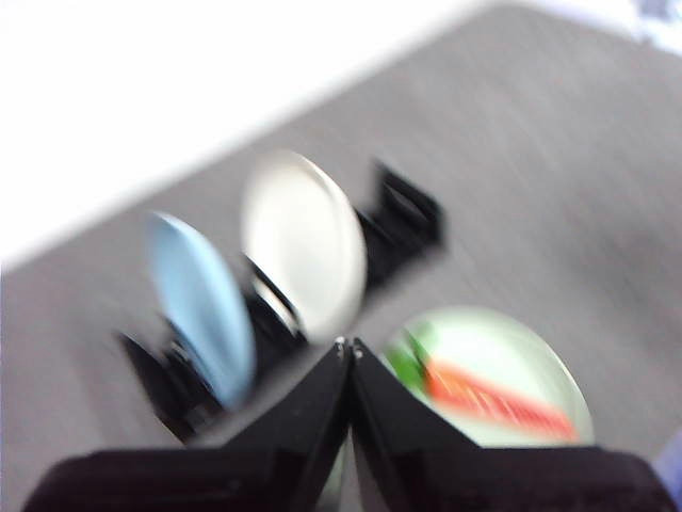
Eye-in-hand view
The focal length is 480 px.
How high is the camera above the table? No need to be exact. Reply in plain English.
It's 504 mm up.
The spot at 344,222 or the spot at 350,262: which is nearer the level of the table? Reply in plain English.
The spot at 350,262 is lower.
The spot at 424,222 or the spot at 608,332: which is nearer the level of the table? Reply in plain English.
It's the spot at 608,332.
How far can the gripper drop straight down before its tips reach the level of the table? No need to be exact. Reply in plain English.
The tips are 387 mm up.
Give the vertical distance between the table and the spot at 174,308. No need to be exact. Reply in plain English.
It's 65 mm up.
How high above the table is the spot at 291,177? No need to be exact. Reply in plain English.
Its height is 138 mm.
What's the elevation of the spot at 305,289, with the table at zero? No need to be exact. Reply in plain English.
Its height is 41 mm.
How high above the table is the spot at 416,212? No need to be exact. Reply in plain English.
It's 55 mm up.
